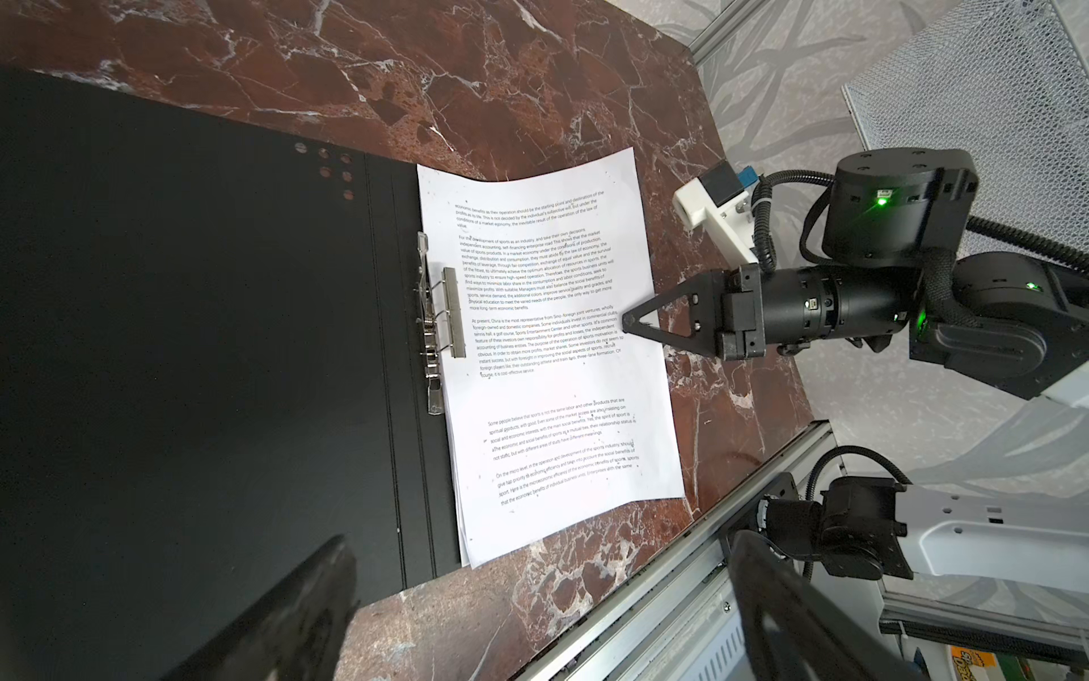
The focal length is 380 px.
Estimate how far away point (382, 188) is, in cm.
31.0
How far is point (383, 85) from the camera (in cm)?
33.6
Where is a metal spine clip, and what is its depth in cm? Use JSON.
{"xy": [429, 318], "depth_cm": 30.2}
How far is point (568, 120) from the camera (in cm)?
47.6
